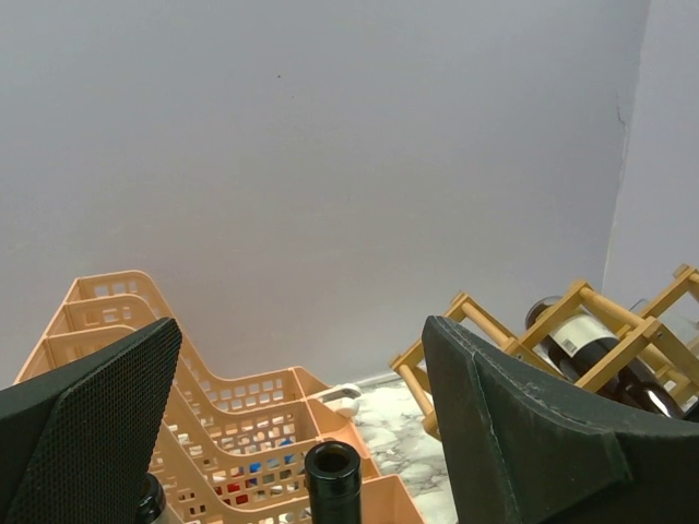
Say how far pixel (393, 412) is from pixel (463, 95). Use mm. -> 490 millimeters
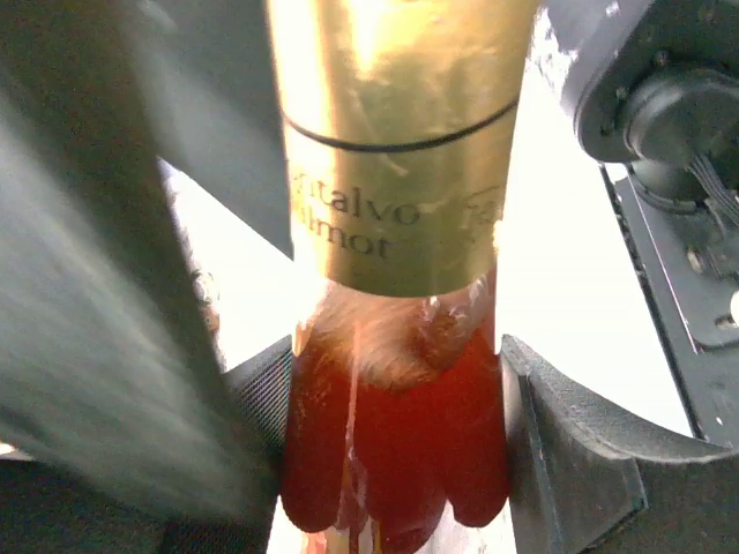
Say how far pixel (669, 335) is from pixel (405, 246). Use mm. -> 222 millimeters
